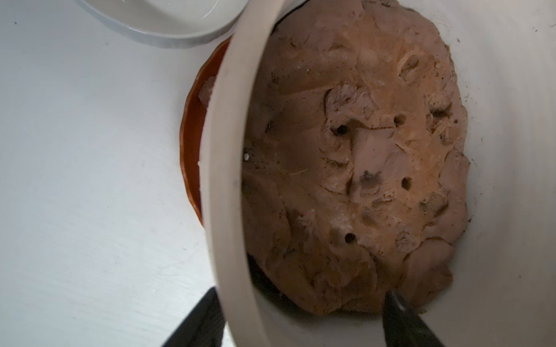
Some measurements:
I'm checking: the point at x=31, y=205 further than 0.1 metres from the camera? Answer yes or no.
yes

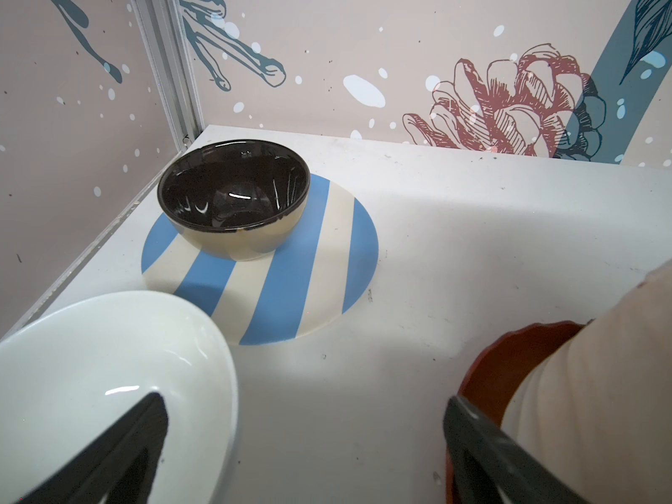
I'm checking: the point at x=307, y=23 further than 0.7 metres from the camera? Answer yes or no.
no

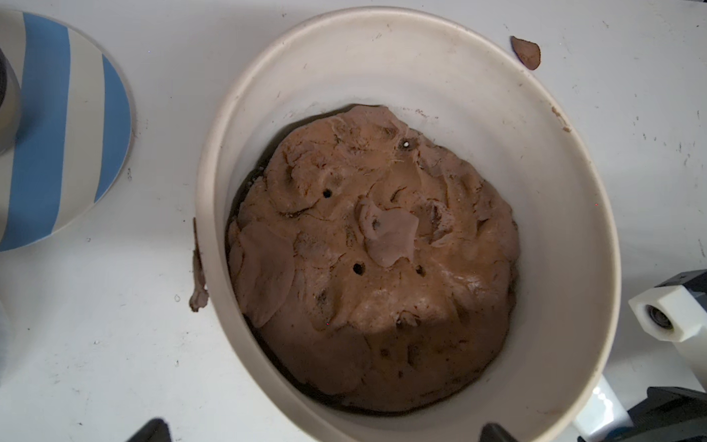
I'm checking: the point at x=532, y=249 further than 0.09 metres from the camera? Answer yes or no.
yes

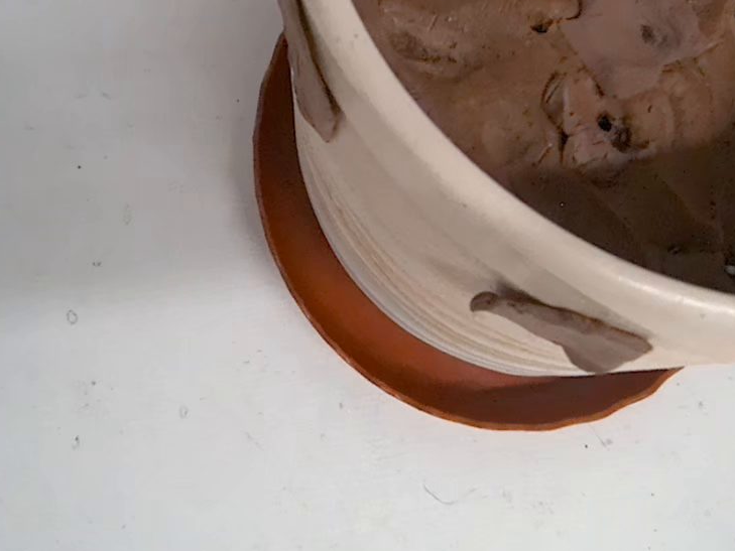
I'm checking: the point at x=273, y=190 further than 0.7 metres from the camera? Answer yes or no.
no

